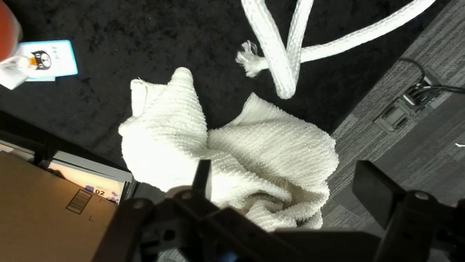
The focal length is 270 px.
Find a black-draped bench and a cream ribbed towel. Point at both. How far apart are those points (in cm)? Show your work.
Black-draped bench: pixel (97, 87), depth ≈ 27.1 cm
Cream ribbed towel: pixel (233, 156), depth ≈ 26.9 cm
Offset across the image ≈ 15.4 cm
Depth offset = 27.1 − 26.9 = 0.2 cm
Distance = √(offset across the image² + depth offset²) = √(15.4² + 0.2²) = 15.4 cm
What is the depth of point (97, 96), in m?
0.276
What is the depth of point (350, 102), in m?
0.284
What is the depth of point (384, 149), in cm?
137.6
